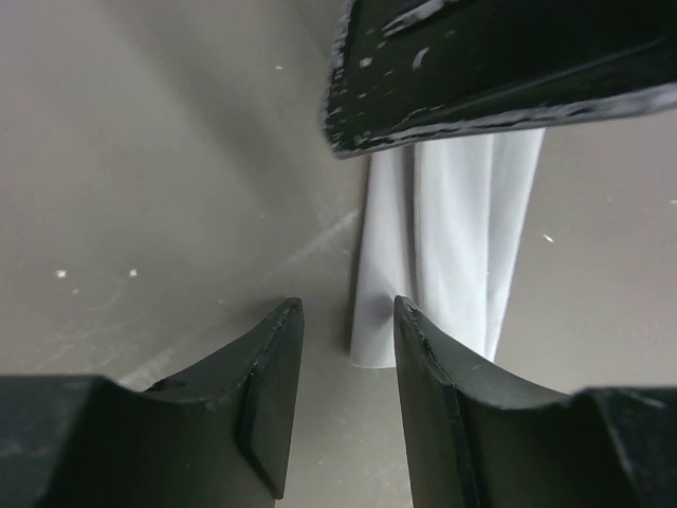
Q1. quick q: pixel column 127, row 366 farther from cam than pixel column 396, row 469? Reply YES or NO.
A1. NO

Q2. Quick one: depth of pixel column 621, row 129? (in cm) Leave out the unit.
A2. 18.7

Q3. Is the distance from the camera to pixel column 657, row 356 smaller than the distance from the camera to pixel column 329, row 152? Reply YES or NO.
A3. NO

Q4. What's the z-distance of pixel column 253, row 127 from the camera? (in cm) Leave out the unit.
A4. 14.5

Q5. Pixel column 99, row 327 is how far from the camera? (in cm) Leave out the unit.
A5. 13.6

